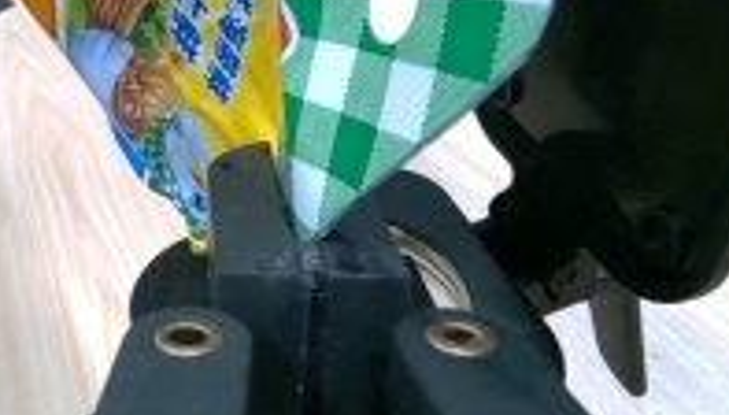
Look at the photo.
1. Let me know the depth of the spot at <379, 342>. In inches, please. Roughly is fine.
3 inches.
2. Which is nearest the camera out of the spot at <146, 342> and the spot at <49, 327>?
The spot at <146, 342>.
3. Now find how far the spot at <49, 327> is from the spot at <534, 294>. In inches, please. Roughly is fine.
7 inches.
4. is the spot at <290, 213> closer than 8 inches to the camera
Yes.
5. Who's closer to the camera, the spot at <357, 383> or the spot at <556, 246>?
The spot at <357, 383>.
